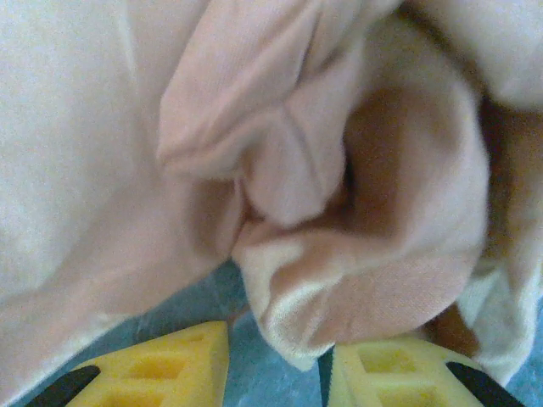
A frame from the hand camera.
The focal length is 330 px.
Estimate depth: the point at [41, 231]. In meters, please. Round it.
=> 0.08m
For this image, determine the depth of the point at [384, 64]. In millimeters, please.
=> 71mm
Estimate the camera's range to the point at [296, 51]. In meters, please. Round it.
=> 0.07m
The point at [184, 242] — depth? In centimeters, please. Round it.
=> 9cm
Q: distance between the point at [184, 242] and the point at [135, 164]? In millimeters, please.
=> 23mm
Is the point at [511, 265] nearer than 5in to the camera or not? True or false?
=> true
